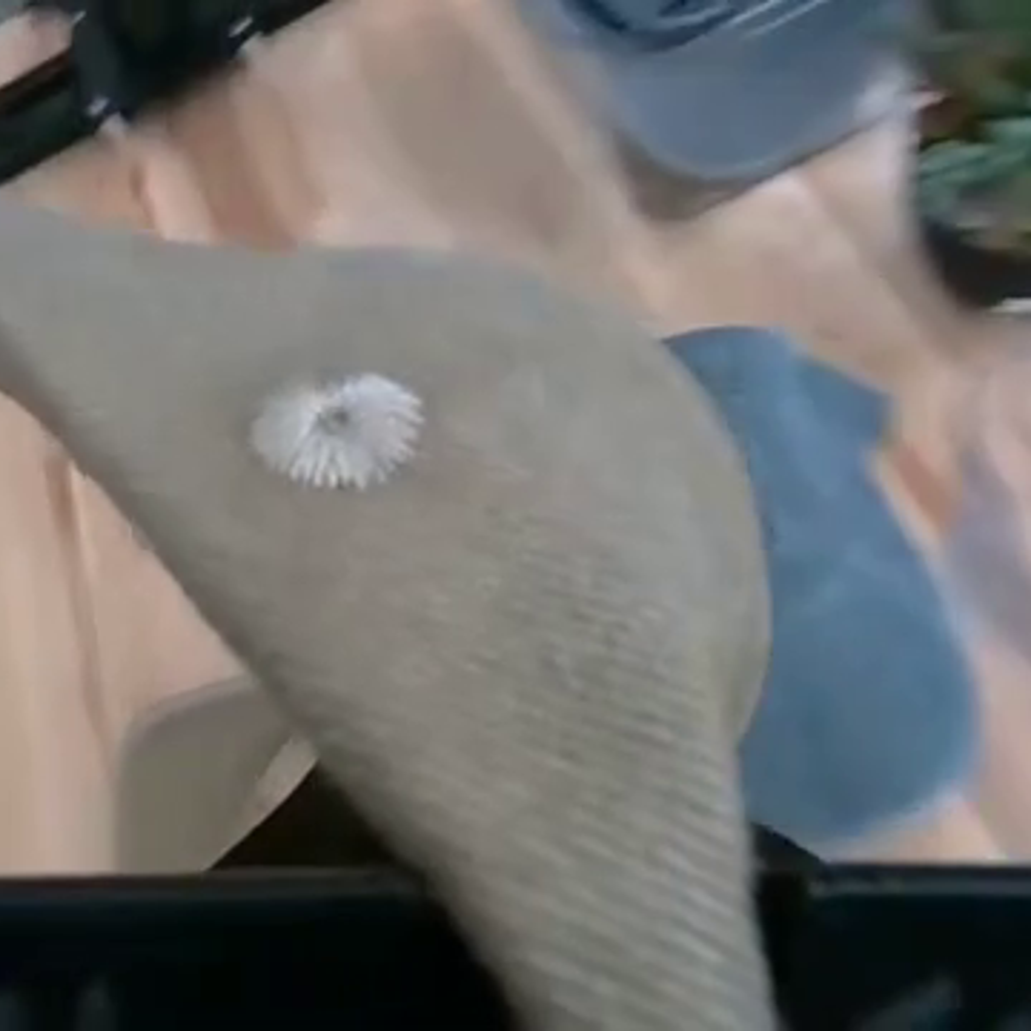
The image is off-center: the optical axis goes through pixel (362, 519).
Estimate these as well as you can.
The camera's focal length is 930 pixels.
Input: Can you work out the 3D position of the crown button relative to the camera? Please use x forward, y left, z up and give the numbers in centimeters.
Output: (7.1, 0.3, 0.7)
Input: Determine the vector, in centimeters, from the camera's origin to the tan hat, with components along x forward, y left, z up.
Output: (6.7, -0.5, -0.2)
